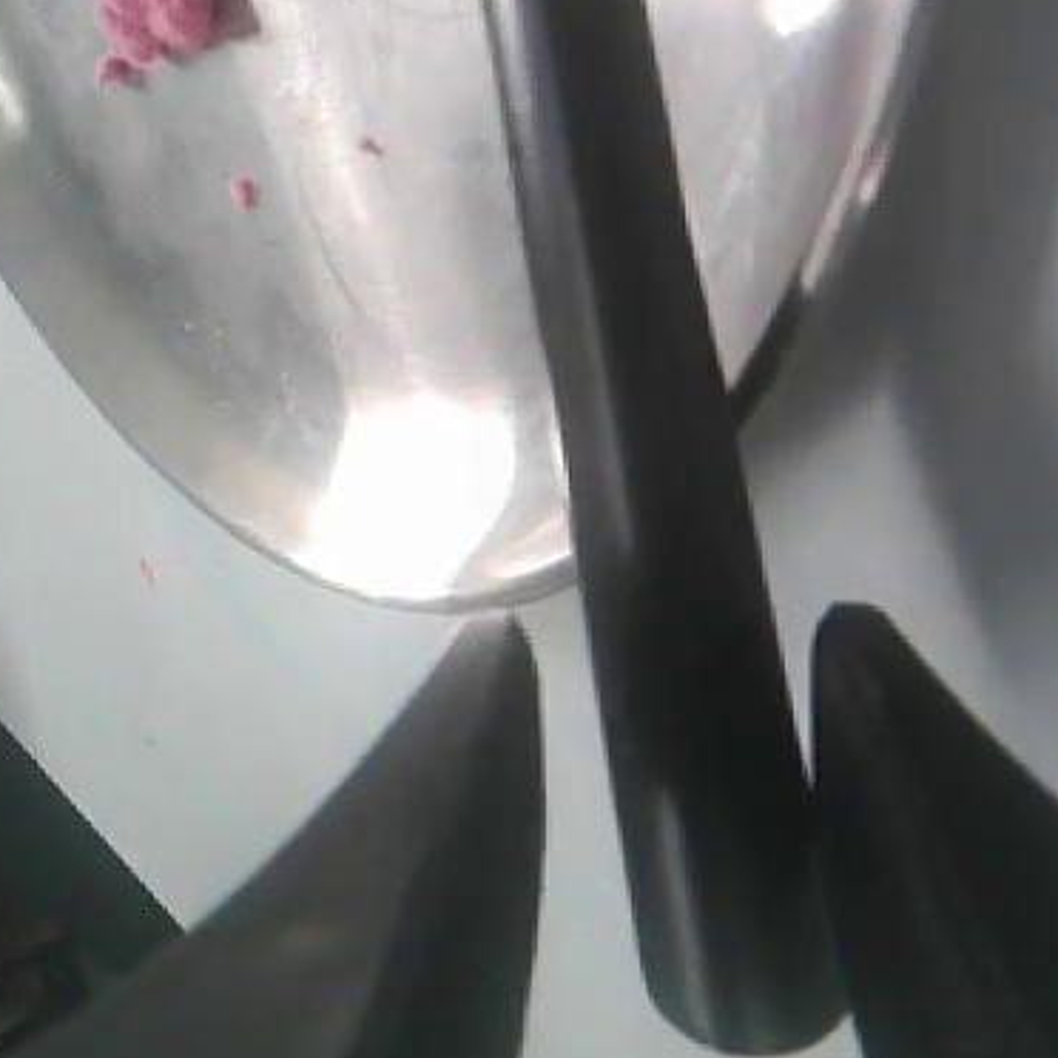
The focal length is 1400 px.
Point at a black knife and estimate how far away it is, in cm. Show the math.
Location: (627, 433)
Edge pixels: (565, 438), (728, 409)
Span in the image = sqrt((728 - 565)**2 + (438 - 409)**2) = 166 px
Physical span ~ 1.3 cm
Distance = focal length * physical span / span in the image = 1400 * 1.3 / 166 = 11.0 cm
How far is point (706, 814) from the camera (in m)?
0.107
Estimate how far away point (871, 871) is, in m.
0.081
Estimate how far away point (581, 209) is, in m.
0.108
